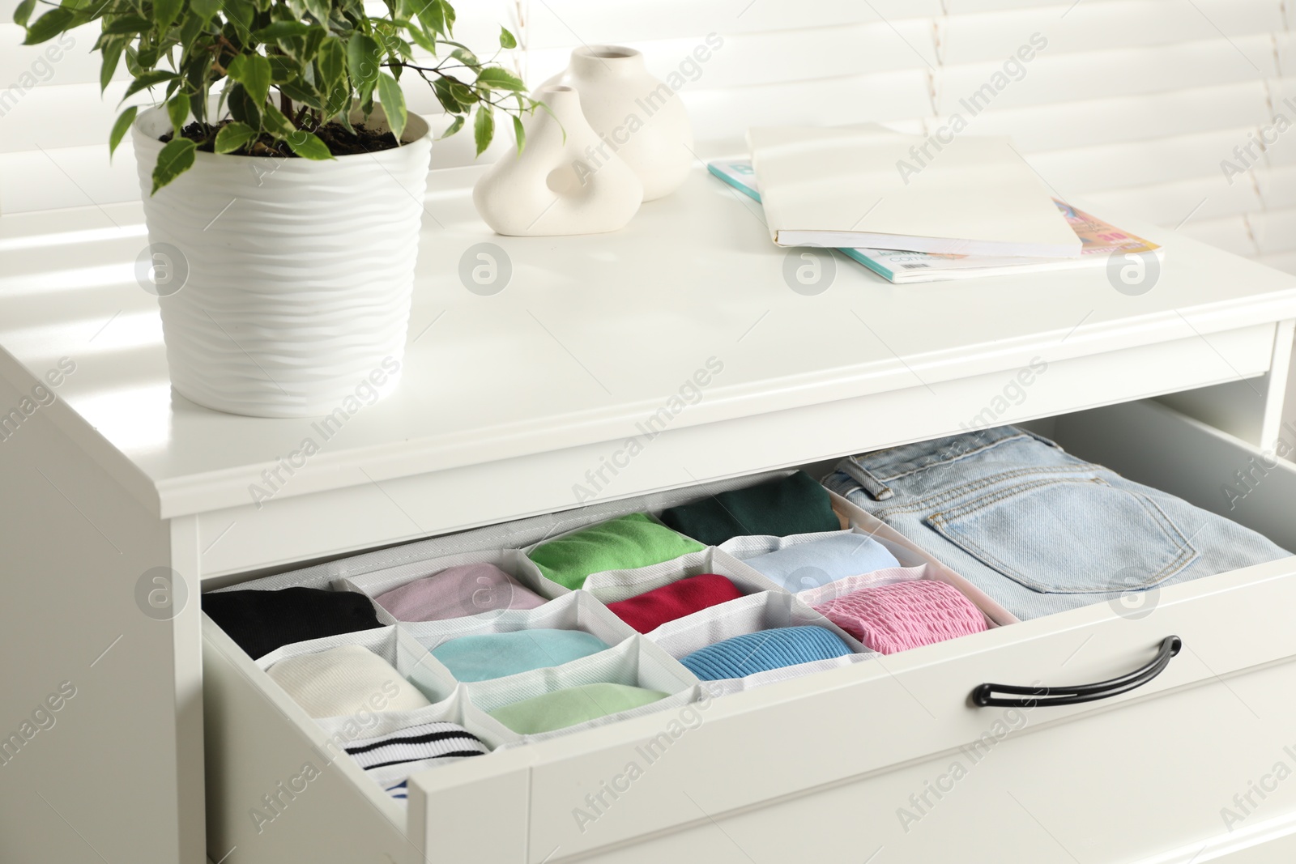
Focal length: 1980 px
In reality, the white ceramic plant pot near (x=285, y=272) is 5.9 inches wide.
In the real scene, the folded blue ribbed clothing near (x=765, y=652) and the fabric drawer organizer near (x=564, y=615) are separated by 4.6 inches, point to point.
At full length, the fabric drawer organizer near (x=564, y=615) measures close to 14.0 inches.
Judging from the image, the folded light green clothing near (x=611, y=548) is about 3.7 inches long.
